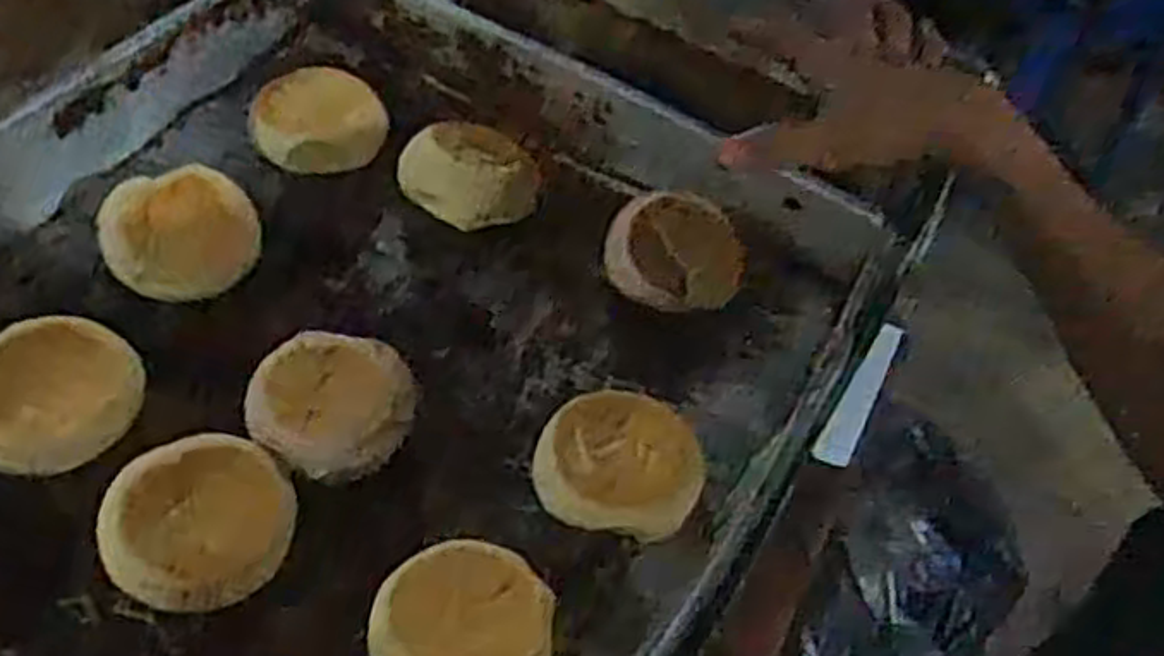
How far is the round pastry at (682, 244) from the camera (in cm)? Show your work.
Edges: (602, 251), (746, 251)
Real size ~ 7.9 cm
Size in pixels = 746 - 602 = 144 px
Focal length ~ 1110 px
Distance from the camera = focal length * real size / size in pixels = 1110 * 7.9 / 144 = 60.9 cm
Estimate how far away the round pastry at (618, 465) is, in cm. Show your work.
Edges: (530, 466), (707, 465)
Real size ~ 8.3 cm
Size in pixels = sqrt((707 - 530)**2 + (466 - 465)**2) = 177 px
Distance from the camera = focal length * real size / size in pixels = 1110 * 8.3 / 177 = 52.1 cm
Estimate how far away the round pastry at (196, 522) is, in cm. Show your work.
Edges: (96, 522), (295, 522)
Real size ~ 8.6 cm
Size in pixels = 295 - 96 = 199 px
Distance from the camera = focal length * real size / size in pixels = 1110 * 8.6 / 199 = 48.0 cm
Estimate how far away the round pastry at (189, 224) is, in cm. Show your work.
Edges: (96, 232), (262, 232)
Real size ~ 8.6 cm
Size in pixels = 262 - 96 = 166 px
Distance from the camera = focal length * real size / size in pixels = 1110 * 8.6 / 166 = 57.5 cm
